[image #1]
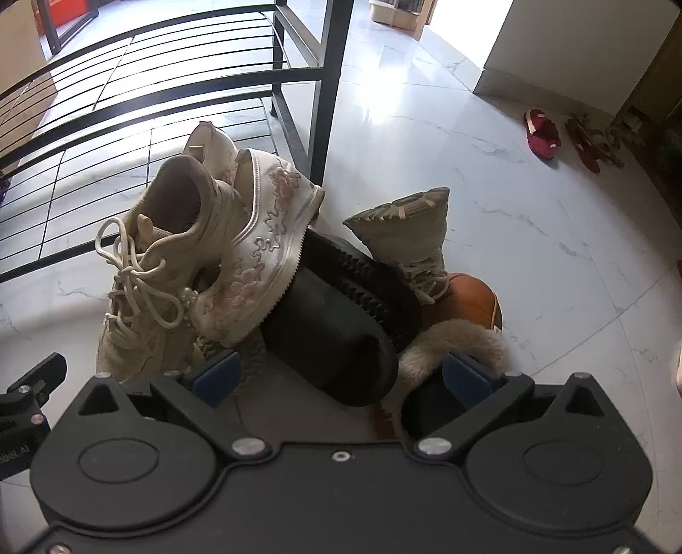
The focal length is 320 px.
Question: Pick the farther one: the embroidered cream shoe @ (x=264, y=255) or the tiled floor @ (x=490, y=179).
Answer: tiled floor

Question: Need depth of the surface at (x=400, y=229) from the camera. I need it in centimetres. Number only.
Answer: 26.5

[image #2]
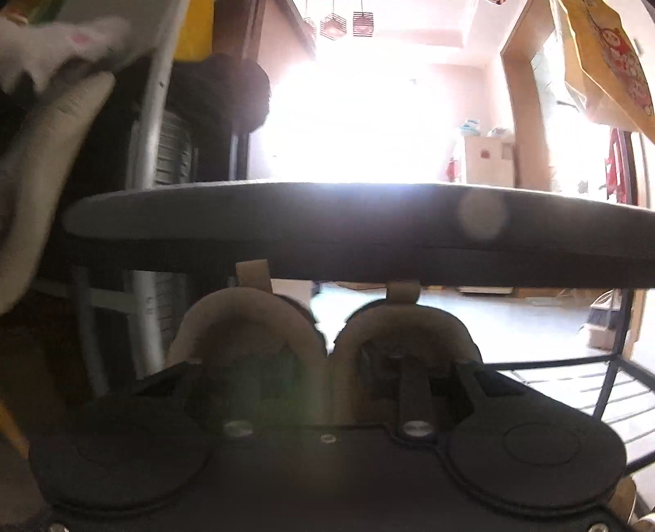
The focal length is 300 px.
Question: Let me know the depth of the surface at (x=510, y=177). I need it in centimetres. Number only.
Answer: 221.1

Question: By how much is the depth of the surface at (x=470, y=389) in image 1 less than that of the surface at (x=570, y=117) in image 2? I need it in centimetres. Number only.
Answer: 174.8

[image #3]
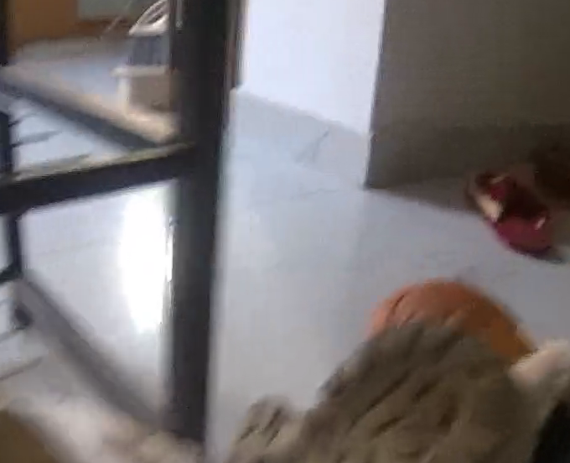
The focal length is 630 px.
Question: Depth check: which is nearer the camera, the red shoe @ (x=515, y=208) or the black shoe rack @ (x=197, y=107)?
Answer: black shoe rack

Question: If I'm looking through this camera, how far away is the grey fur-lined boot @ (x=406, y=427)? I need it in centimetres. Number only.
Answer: 25.5

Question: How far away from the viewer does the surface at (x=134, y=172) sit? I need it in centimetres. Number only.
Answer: 27.9

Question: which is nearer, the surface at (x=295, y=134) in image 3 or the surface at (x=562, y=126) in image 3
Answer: surface at (x=295, y=134) in image 3

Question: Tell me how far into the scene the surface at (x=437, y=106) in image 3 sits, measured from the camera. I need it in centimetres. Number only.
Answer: 116.3

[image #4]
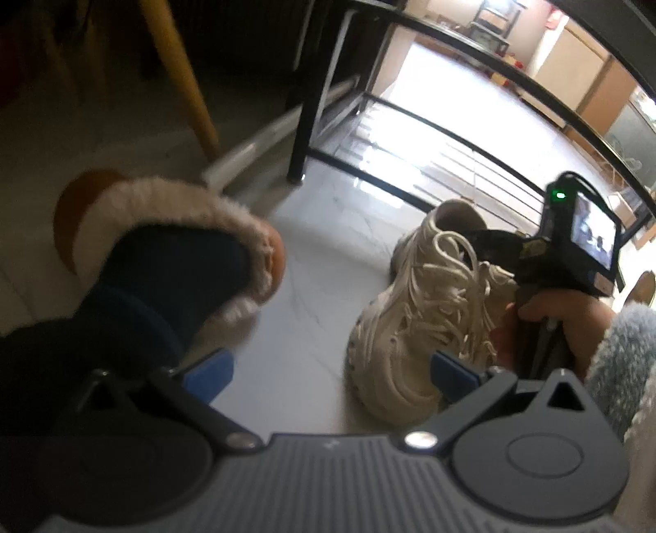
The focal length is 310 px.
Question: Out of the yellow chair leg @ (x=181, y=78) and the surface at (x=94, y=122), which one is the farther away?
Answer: surface at (x=94, y=122)

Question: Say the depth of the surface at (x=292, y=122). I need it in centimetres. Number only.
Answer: 38.2

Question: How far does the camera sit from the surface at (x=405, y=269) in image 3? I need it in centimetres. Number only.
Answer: 80.7

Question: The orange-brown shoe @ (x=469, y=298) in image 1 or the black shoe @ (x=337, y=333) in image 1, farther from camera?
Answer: orange-brown shoe

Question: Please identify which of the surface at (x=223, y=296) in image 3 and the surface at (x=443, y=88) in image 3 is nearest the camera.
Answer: surface at (x=223, y=296) in image 3

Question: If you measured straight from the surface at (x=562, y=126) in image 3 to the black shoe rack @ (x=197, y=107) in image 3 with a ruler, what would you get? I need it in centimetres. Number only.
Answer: 151.8

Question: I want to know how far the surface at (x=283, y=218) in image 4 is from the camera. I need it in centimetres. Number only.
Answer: 37.3

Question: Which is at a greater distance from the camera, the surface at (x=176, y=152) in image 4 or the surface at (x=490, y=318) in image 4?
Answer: surface at (x=176, y=152) in image 4

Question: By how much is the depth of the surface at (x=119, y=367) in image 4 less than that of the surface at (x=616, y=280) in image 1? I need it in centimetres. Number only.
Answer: 46.3

